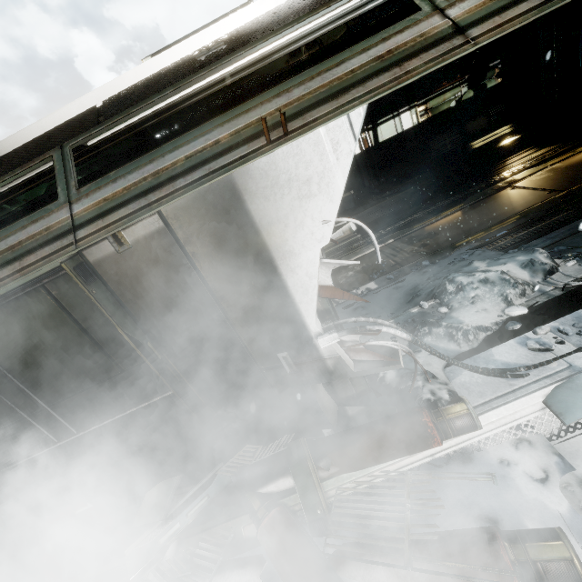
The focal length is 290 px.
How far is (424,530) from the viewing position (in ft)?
7.54

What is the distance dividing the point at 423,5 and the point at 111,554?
599 cm

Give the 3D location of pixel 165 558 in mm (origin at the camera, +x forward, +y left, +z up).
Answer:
(2693, 1166, -2479)

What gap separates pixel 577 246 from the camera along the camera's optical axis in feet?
12.6

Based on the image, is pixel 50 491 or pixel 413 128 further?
pixel 413 128

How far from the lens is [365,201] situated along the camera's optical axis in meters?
9.56

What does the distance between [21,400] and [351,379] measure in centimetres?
320

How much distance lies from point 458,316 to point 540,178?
5818 mm

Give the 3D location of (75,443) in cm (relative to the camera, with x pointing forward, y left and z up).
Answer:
(296, 220, -155)

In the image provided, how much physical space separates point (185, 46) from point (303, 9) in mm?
1749

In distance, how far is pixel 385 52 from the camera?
2.41 metres

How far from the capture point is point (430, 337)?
11.5ft

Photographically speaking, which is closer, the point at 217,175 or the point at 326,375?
the point at 217,175

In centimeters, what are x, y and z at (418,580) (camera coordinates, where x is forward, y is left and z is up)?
(196, -86, -195)

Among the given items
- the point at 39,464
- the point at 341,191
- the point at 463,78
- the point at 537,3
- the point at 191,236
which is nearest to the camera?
the point at 341,191

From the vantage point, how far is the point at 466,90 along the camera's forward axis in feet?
32.4

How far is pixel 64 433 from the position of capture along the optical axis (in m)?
2.89

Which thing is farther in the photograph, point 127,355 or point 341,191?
point 127,355

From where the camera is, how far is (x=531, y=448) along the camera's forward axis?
97.0 inches

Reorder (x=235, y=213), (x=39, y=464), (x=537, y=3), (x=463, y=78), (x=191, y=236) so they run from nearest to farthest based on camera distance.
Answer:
(x=235, y=213)
(x=191, y=236)
(x=537, y=3)
(x=39, y=464)
(x=463, y=78)

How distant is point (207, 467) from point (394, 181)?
10.4 metres

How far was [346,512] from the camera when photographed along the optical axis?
97.1 inches

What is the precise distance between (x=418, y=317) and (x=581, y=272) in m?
1.90
